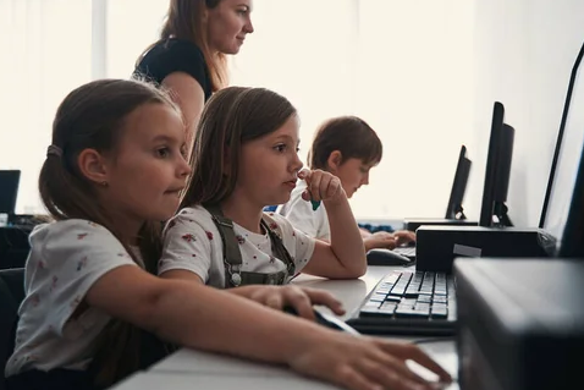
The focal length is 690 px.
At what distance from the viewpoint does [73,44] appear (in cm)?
436

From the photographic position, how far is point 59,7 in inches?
172

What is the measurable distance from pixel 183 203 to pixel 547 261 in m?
0.80

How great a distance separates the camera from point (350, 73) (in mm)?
3953

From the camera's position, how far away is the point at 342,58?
13.0 ft

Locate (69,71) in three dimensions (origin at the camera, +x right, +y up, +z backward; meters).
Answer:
(-1.39, 0.77, -4.36)

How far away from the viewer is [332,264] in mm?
1412

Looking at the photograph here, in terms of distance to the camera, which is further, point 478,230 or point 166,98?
point 478,230

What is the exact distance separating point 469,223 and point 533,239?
0.93m

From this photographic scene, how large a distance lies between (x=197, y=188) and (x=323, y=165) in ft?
4.13

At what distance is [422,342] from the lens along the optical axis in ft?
2.33

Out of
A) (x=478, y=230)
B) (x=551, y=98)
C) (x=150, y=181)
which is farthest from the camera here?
(x=551, y=98)

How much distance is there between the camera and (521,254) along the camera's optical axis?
1322 millimetres

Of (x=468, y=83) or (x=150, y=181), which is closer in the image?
(x=150, y=181)

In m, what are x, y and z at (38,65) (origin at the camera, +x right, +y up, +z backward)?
(-1.57, 0.80, -4.35)

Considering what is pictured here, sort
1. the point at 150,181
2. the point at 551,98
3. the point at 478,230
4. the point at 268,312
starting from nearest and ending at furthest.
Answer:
1. the point at 268,312
2. the point at 150,181
3. the point at 478,230
4. the point at 551,98

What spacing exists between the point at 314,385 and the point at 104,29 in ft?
13.6

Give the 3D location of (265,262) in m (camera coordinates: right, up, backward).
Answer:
(-0.05, -0.12, -1.24)

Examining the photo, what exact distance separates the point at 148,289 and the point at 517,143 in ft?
5.79

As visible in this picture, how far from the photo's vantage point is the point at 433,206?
3863 millimetres

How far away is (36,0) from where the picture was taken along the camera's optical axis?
4358mm

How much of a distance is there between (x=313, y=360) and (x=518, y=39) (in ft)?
6.45

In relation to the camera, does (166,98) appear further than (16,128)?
No
